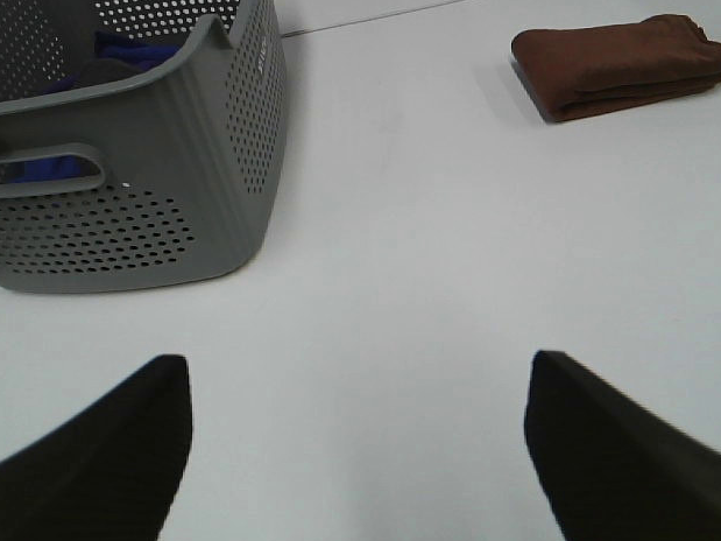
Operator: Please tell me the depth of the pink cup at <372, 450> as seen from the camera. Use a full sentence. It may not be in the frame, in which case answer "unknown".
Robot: unknown
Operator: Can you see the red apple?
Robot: No.
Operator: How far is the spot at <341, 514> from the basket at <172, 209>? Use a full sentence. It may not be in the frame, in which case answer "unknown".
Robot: The distance separating the spot at <341, 514> and the basket at <172, 209> is roughly 22.0 centimetres.
